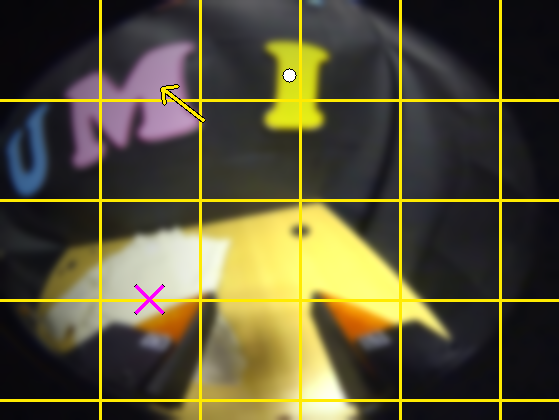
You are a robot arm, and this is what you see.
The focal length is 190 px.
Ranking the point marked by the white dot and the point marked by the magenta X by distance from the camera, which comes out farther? The point marked by the white dot
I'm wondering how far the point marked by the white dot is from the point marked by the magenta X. 0.688 m
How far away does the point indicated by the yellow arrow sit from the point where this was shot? 0.265 m
